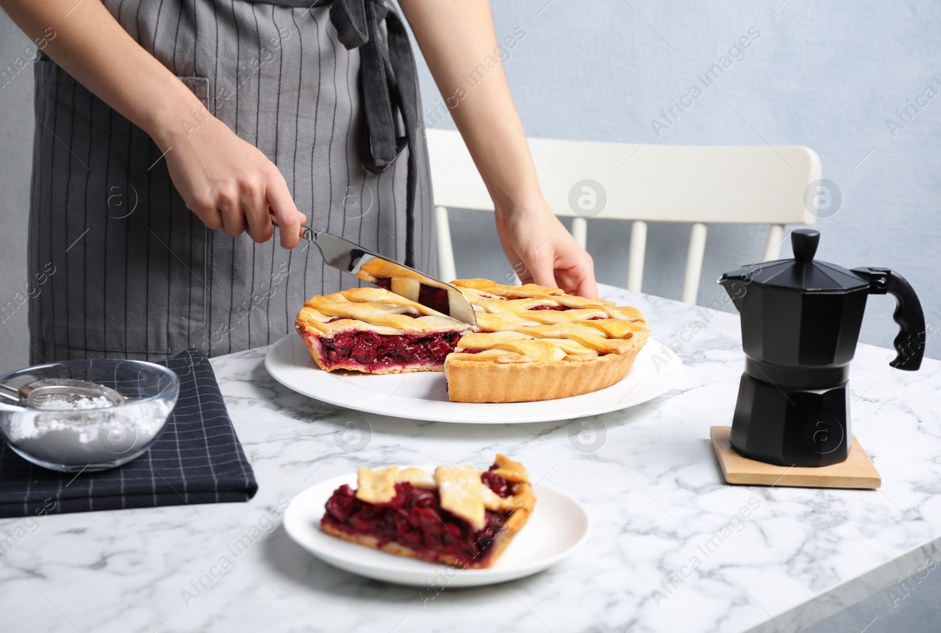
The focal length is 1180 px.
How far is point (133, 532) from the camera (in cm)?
70.1
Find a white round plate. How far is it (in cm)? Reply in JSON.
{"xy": [434, 390], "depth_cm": 92.3}
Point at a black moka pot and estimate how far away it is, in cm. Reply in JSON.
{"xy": [808, 351], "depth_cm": 74.9}
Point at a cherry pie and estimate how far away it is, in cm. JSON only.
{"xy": [487, 352], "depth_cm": 91.0}
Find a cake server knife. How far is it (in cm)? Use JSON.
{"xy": [390, 275], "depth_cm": 98.3}
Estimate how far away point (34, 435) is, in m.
0.719
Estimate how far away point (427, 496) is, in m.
0.662
